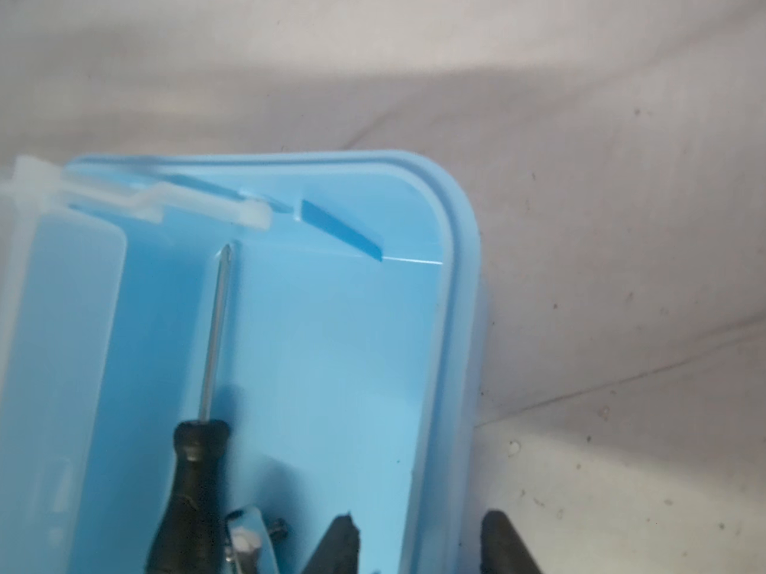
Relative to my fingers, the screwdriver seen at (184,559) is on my left.
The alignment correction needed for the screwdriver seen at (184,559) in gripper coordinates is 3.8 inches to the left and 2.8 inches down.
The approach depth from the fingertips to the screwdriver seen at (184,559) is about 1.6 inches.
